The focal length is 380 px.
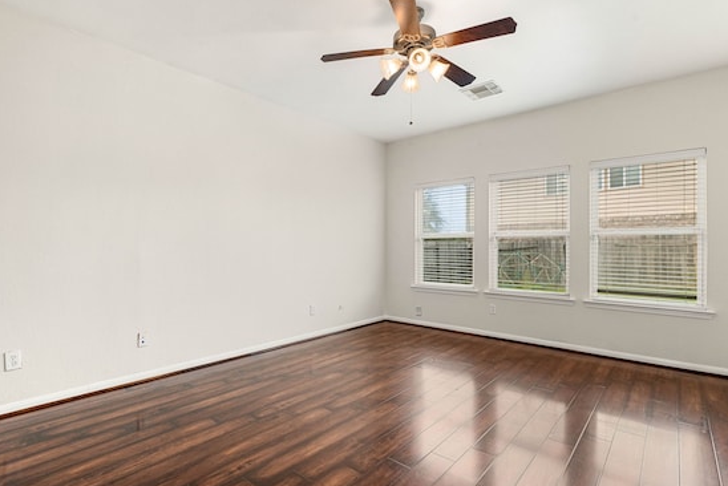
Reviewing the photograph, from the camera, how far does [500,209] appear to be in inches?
199

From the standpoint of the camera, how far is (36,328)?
2.64m

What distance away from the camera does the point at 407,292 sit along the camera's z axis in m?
5.83

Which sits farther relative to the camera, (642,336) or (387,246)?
(387,246)

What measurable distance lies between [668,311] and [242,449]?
13.5 ft

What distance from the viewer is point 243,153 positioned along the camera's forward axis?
13.3 feet

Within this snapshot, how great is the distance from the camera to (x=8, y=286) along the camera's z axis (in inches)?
99.3

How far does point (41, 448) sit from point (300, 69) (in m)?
3.41

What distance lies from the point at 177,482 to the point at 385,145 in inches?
206

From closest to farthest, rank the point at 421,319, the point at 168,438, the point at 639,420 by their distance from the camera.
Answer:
the point at 168,438 → the point at 639,420 → the point at 421,319

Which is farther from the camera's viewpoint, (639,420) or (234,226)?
(234,226)

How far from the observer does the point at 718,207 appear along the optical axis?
3.66 meters

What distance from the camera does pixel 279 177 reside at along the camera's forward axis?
4420 millimetres

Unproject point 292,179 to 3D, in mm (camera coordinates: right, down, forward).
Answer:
(-873, -764, 4586)

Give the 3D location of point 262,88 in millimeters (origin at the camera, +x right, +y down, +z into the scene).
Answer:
(-1072, -1618, 3949)

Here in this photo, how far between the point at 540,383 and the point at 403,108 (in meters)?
3.24

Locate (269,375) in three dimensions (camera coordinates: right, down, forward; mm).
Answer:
(-876, 1213, 3415)

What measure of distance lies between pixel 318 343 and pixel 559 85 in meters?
3.84

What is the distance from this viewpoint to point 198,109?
3.64 m

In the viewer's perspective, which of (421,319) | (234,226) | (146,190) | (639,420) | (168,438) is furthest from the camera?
(421,319)

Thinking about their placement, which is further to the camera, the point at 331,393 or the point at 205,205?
the point at 205,205

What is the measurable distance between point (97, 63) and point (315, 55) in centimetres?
175

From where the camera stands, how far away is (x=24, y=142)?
8.56ft
